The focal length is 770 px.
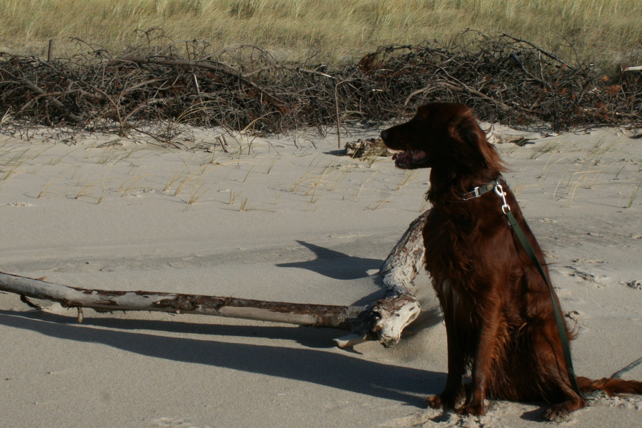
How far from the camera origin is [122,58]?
7.93 m

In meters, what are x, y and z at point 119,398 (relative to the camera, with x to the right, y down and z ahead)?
(-0.71, 0.65, 2.69)

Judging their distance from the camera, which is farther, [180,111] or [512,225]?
[180,111]

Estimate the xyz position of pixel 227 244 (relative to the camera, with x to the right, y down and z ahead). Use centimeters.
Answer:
(-58, 19, 476)

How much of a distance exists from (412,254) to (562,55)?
8.51 m

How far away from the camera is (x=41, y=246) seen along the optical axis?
4498 mm

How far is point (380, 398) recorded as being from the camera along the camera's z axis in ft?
9.11

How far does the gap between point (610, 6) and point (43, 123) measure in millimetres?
11642

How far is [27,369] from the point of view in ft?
9.50

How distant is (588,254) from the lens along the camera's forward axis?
4.58 m

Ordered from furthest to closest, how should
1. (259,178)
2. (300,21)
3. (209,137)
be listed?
(300,21)
(209,137)
(259,178)

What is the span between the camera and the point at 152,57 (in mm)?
8006

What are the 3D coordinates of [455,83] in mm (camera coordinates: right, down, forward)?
(1422, -1397, 8300)

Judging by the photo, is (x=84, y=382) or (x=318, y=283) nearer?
(x=84, y=382)

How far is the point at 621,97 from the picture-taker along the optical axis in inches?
339

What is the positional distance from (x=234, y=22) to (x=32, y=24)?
3.15 metres

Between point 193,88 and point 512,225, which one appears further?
point 193,88

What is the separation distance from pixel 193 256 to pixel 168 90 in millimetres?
3863

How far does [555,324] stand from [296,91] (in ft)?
19.5

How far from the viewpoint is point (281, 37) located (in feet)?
38.2

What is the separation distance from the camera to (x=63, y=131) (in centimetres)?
732

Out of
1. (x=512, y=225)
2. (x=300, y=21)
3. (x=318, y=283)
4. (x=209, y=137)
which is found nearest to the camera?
(x=512, y=225)

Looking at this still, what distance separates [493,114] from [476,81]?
18.8 inches
